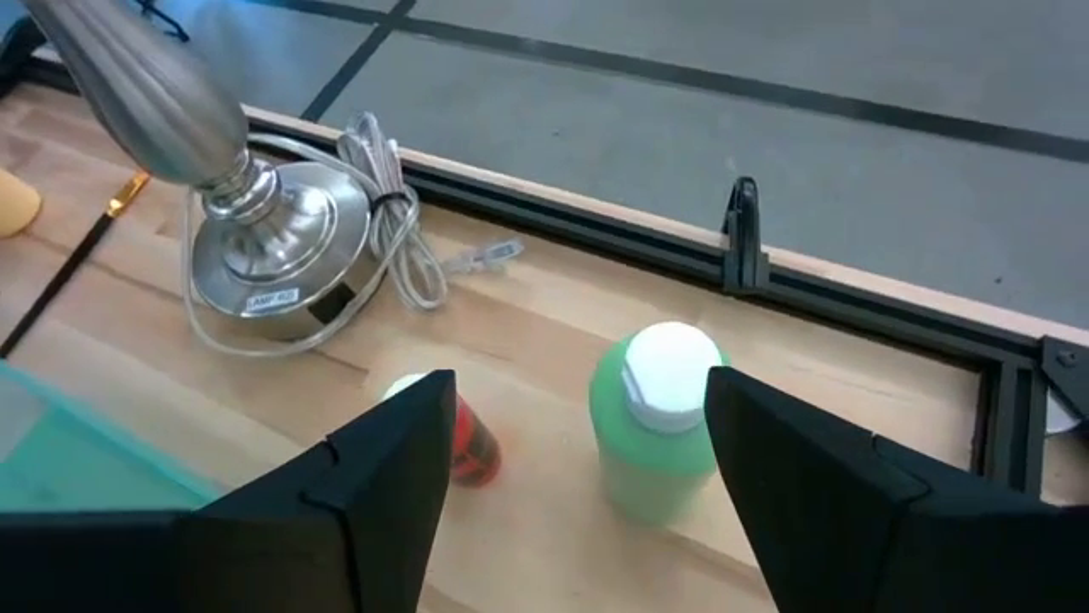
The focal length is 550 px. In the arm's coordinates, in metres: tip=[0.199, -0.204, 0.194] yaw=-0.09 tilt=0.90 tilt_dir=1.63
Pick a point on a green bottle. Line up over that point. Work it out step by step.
Green bottle: pixel (649, 383)
Where the gripper would land: (634, 534)
Offset right in the picture ≈ 0.011 m
Offset up in the picture ≈ 0.018 m
Picture right, in the arm's axes = (cos(yaw), sin(yaw)) = (cos(-0.09), sin(-0.09)) = (0.996, -0.090)
Picture up, in the arm's axes = (-sin(yaw), cos(yaw)) = (0.090, 0.996)
Move = offset right × picture right + offset up × picture up = 0.011 × (0.996, -0.090) + 0.018 × (0.090, 0.996) = (0.013, 0.017) m
Goal = tip + move = (0.199, -0.204) + (0.013, 0.017) = (0.212, -0.187) m
Distance to move = √(0.013² + 0.017²) = 0.021 m
Lined up before moving (within 0.02 m)? 0.021 ≥ 0.02, so no
